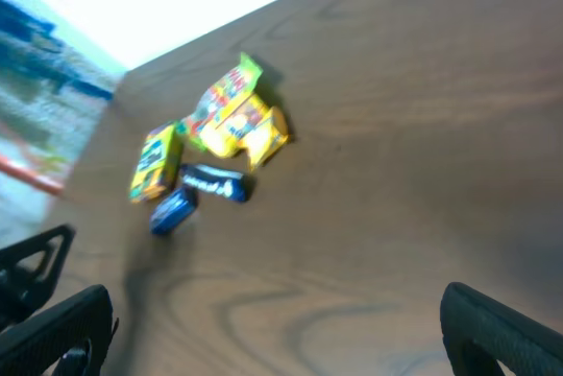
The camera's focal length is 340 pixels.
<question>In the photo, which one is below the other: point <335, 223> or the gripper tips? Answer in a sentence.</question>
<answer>In the photo, the gripper tips are below point <335, 223>.</answer>
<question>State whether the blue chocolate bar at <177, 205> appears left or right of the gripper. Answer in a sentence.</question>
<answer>For alignment with the blue chocolate bar at <177, 205>, the direction of travel is left.</answer>
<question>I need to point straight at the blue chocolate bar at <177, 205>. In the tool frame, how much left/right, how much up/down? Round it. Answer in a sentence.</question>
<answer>In the gripper frame, pointing the fingers straight at the blue chocolate bar at <177, 205> calls for a shift of 5 in to the left and 6 in down.</answer>
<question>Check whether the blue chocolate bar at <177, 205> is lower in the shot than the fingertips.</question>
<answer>No.</answer>
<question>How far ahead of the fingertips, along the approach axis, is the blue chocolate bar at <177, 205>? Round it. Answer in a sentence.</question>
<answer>Counting only the direction the gripper points, the blue chocolate bar at <177, 205> is ahead of the jaw tips by 14 in.</answer>
